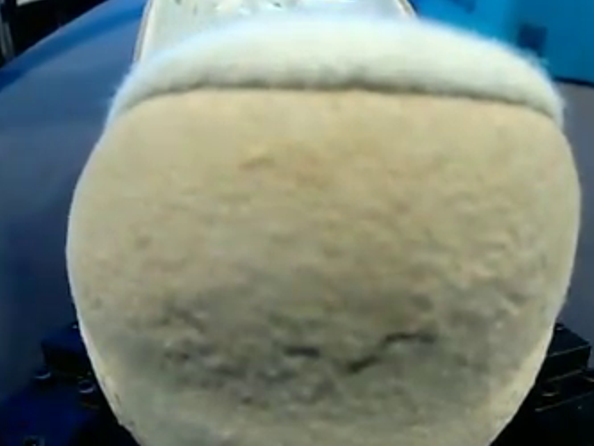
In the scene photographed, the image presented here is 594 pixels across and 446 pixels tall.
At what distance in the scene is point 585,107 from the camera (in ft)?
0.993

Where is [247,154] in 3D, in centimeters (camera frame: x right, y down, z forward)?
(-0.6, -0.8, 4.2)

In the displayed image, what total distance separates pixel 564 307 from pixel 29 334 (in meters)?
0.237

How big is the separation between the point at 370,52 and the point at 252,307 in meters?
0.034

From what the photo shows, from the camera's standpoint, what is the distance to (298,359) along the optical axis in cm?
4.5

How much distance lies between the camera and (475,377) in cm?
4.7

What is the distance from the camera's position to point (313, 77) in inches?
1.66

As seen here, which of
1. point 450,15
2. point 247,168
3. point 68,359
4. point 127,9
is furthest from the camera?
point 127,9

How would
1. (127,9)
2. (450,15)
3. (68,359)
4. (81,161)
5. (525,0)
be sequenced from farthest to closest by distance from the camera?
(127,9) → (450,15) → (525,0) → (81,161) → (68,359)

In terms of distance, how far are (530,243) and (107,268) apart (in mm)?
56

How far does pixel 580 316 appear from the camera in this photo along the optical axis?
0.134 m

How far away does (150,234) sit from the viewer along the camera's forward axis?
45 millimetres

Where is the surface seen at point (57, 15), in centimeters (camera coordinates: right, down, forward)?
(-91.8, -73.2, 103.8)

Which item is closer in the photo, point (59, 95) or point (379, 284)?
point (379, 284)

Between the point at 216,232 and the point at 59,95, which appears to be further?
the point at 59,95

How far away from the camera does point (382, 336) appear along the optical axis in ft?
0.144

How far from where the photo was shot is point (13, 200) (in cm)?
18.6

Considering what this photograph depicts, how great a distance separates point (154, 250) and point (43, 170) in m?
0.226

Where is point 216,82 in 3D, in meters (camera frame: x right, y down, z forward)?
(-0.010, -0.017, 0.044)

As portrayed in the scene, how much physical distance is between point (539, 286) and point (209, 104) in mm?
50

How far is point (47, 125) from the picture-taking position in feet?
0.828

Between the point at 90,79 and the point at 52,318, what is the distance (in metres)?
0.279

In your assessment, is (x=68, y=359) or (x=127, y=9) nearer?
(x=68, y=359)
